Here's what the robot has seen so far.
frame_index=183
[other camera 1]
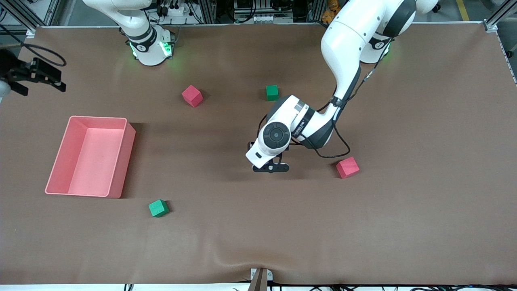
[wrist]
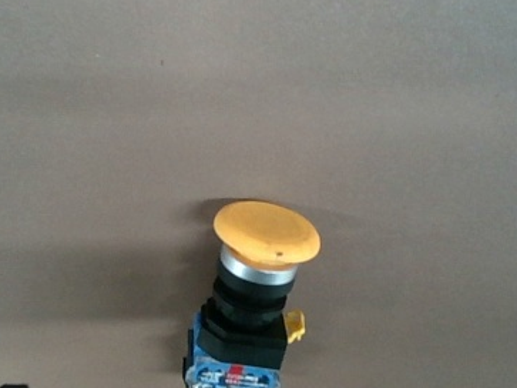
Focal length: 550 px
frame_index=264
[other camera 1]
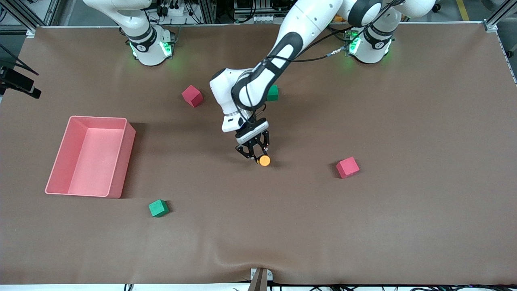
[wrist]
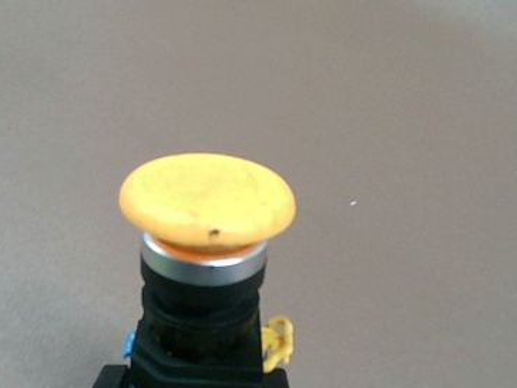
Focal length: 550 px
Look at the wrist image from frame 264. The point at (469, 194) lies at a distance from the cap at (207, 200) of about 22 cm.
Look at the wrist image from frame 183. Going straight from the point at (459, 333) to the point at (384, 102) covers 11 cm.
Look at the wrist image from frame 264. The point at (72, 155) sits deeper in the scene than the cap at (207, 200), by 19 cm.
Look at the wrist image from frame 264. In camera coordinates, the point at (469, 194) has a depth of 30 cm.
